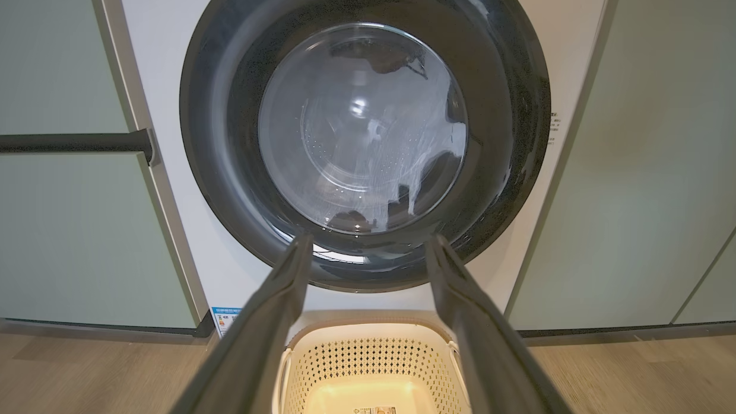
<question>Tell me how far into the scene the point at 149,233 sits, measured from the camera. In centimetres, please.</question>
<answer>Approximately 49.3 centimetres</answer>
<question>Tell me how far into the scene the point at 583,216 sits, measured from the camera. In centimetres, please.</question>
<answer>Approximately 47.6 centimetres</answer>
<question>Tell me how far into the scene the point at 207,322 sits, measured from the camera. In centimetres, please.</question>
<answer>Approximately 65.2 centimetres</answer>
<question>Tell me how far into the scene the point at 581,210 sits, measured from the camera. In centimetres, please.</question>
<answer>Approximately 47.0 centimetres</answer>
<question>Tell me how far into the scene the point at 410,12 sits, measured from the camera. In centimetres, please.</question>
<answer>Approximately 33.5 centimetres</answer>
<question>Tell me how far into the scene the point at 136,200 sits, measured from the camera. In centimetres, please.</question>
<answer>Approximately 46.1 centimetres</answer>
